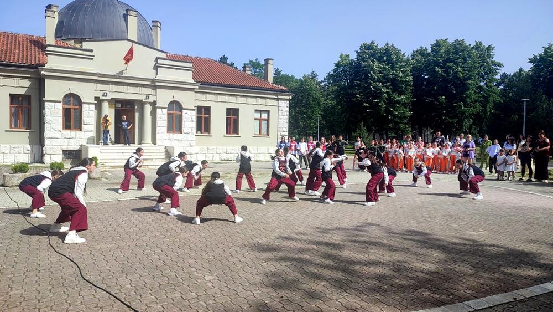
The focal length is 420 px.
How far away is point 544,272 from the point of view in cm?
659

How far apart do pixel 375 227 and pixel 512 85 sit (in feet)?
153

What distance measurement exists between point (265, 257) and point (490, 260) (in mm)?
3844

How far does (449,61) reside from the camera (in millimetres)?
41062

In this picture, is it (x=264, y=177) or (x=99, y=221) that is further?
(x=264, y=177)

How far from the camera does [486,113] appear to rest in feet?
144

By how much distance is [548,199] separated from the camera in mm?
14172

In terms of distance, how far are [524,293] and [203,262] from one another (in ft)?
15.5

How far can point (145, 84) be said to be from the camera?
2733cm

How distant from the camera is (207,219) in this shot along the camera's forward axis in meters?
10.3

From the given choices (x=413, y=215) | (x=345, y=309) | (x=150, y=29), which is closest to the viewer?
(x=345, y=309)

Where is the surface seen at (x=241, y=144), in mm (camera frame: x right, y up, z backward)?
(-2568, 863, -31391)

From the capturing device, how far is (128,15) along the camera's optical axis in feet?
92.3

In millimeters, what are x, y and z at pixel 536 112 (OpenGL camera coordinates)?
(25192, 4230, -40906)

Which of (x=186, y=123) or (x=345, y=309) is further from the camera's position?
(x=186, y=123)

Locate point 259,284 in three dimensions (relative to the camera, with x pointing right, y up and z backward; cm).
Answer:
(-24, -181, -598)

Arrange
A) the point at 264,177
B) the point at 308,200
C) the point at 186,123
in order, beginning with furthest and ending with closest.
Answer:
the point at 186,123
the point at 264,177
the point at 308,200

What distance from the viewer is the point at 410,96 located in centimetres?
4012

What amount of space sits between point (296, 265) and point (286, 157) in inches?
314

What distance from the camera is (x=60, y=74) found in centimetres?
2411

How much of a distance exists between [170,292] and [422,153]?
66.8 ft

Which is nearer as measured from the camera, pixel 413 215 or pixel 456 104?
pixel 413 215

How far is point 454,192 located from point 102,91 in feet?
68.3
